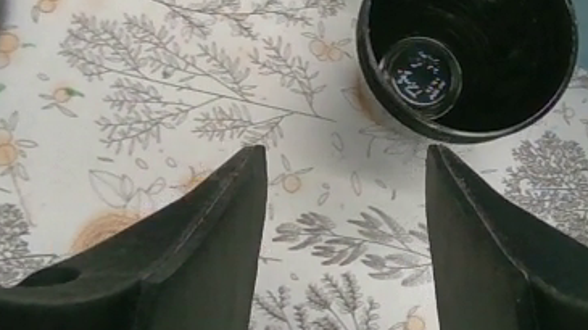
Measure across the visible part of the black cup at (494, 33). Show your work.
Real span ≈ 9.0 cm
Edge pixels: (356, 33), (575, 33)
Span in pixels = 575 − 356 = 219 px
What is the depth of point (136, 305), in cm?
6.3
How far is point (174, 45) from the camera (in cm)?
35.1
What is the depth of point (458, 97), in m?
0.343
